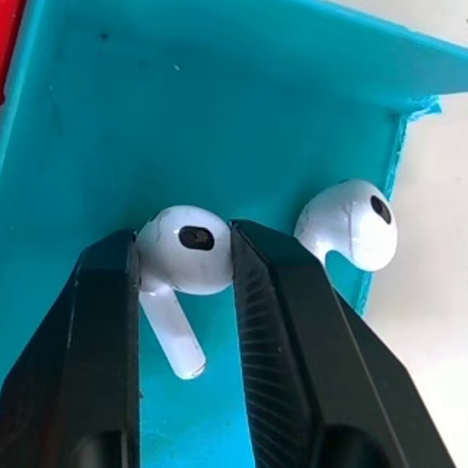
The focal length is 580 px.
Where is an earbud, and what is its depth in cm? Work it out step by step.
Pixel: (182, 245)
Edges: (181, 206), (190, 377)
Size in pixels = sqrt((190 - 181)^2 + (377 - 206)^2) = 171 px
True size ≈ 3.2 cm
Depth = focal length * true size / size in pixels = 580 * 3.2 / 171 = 10.9 cm
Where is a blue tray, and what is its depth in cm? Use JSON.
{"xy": [177, 78], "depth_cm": 11.9}
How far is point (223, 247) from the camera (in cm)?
9.9
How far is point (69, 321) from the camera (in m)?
0.071
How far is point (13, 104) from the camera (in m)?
0.085
